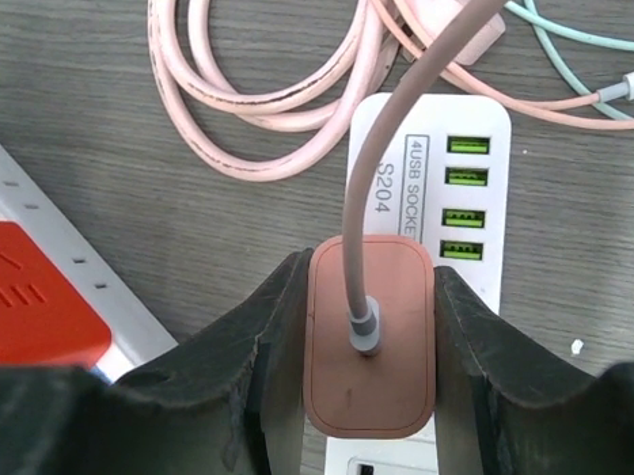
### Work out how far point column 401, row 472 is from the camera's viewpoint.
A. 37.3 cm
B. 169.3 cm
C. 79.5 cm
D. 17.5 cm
D. 17.5 cm

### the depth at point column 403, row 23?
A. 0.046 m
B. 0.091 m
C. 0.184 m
C. 0.184 m

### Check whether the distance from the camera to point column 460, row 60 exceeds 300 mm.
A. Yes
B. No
B. No

